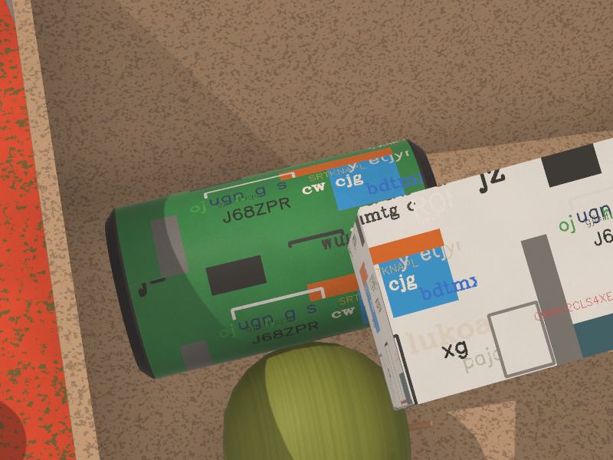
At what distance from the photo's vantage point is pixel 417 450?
68.7cm

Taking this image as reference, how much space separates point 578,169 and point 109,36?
0.264m

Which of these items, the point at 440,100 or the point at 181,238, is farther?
the point at 440,100

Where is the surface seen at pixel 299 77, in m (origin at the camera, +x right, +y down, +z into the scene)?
(-0.003, -0.067, 0.750)

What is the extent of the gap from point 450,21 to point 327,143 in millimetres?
84

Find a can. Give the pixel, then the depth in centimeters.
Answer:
(250,258), 60.8 centimeters

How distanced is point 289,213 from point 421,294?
115 millimetres

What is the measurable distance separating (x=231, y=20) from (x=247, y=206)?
0.424 ft

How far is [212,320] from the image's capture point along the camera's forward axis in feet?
2.007

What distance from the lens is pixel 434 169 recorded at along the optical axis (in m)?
0.796

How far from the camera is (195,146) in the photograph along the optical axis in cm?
76.7

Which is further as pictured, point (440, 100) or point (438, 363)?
point (440, 100)

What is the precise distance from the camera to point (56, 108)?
733 mm

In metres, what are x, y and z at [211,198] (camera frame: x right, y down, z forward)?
(-0.035, -0.011, 0.623)

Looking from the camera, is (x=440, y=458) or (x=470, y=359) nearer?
(x=470, y=359)

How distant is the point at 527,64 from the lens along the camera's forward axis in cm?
77.2

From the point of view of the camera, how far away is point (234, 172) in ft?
2.575

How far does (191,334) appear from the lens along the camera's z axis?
61.3cm
